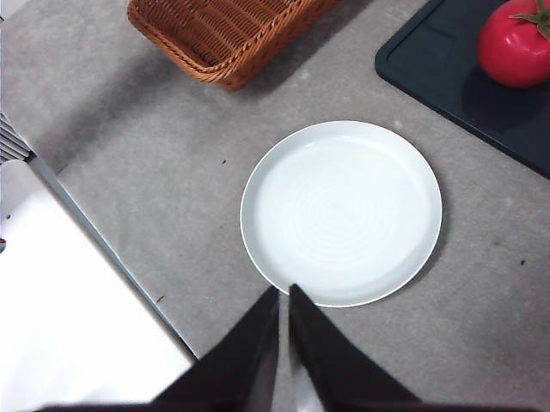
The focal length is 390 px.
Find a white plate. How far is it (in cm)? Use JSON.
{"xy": [341, 212], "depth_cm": 37.3}
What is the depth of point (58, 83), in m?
0.540
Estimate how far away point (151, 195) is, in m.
0.435
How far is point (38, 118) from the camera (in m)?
0.524
